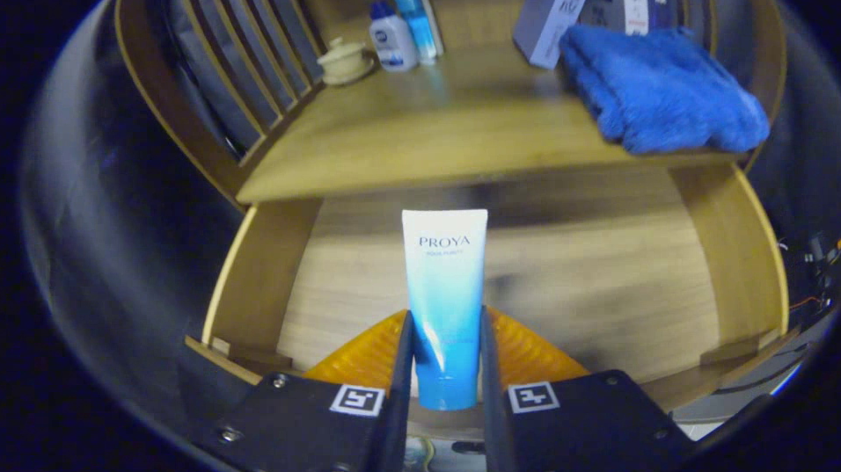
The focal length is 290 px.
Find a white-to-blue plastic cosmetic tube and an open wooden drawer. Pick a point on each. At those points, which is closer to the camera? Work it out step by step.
White-to-blue plastic cosmetic tube: pixel (443, 292), depth ≈ 12.2 cm
Open wooden drawer: pixel (583, 274), depth ≈ 24.2 cm
Compare the depths: 12.2 < 24.2
Closer to the camera: white-to-blue plastic cosmetic tube
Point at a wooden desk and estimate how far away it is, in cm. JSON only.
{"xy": [442, 134], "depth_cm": 24.9}
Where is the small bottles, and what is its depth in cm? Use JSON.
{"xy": [403, 32], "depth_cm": 34.4}
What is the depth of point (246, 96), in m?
0.263
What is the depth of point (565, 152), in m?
0.203
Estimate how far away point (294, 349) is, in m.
0.232
